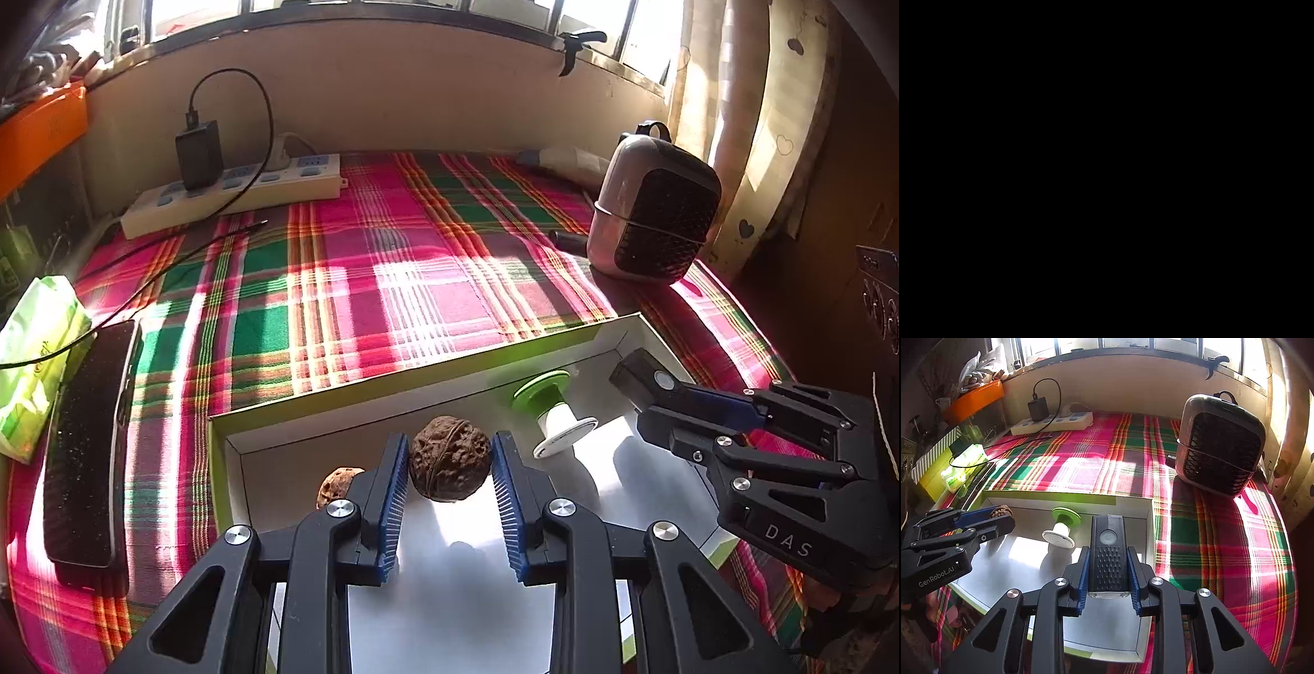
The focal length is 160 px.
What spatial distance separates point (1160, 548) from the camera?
159 millimetres

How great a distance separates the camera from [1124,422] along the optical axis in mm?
370

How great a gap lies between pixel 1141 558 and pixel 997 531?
140 mm

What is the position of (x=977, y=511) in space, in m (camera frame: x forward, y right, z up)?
(0.128, -0.137, -0.001)

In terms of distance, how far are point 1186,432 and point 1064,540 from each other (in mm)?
186

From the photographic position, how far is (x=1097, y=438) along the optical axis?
1.022 ft

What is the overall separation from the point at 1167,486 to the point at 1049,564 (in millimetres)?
182

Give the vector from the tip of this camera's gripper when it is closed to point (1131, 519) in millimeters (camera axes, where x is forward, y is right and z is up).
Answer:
(51, 27, 27)

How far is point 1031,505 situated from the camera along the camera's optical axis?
0.636ft

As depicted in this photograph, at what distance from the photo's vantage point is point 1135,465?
0.245 meters

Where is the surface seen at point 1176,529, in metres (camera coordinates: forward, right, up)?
(0.172, 0.081, -0.021)

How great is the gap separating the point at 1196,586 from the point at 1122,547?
97 mm

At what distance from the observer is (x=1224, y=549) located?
14.8 centimetres

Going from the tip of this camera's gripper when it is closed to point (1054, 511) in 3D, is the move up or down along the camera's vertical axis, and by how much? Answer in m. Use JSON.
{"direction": "up", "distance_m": 0.036}

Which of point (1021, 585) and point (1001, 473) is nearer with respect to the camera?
point (1021, 585)

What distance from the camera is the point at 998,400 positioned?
1.197 feet

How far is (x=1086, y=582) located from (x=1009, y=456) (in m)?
0.354

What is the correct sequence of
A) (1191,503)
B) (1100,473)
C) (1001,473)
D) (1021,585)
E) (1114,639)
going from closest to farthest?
(1114,639) < (1021,585) < (1191,503) < (1100,473) < (1001,473)

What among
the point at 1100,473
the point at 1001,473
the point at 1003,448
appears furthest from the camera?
the point at 1003,448

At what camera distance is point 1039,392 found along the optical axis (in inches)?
15.28

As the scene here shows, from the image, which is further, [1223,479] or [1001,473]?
[1001,473]

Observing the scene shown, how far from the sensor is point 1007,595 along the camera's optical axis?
0.060 meters

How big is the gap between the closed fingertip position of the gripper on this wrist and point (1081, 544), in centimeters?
4.6

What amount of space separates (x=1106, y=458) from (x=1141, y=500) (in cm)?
13.9

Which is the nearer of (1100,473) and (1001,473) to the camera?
(1100,473)

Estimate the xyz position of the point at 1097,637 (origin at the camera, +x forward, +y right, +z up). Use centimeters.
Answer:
(10.8, -0.8, -11.1)

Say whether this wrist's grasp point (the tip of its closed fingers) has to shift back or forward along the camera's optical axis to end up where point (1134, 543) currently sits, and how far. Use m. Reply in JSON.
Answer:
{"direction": "forward", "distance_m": 0.034}
